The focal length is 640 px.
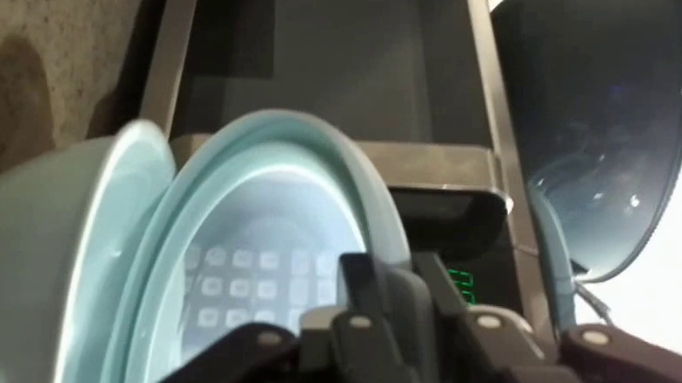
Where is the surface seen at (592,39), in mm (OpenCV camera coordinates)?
(202, -122, 555)

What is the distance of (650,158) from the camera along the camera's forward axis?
0.548 metres

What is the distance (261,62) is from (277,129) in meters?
0.268

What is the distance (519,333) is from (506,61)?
47.7 centimetres

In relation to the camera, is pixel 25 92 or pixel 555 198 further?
pixel 555 198

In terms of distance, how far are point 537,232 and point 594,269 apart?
21.7 cm

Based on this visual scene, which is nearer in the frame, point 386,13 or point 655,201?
point 386,13

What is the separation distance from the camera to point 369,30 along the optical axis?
50.1 centimetres

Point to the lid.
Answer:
(253, 223)

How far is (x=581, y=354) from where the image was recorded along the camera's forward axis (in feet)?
0.397

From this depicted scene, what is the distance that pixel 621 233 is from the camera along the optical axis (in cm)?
57.0

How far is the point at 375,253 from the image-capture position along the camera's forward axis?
0.171m

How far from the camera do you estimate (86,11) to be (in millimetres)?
389

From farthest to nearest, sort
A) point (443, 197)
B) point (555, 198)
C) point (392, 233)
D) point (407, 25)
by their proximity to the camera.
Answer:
point (555, 198) → point (407, 25) → point (443, 197) → point (392, 233)

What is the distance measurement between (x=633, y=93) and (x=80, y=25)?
1.378 feet

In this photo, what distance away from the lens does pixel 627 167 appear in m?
0.551

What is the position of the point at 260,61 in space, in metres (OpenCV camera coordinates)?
(-0.059, -0.094, 0.471)

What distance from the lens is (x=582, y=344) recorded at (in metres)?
0.123
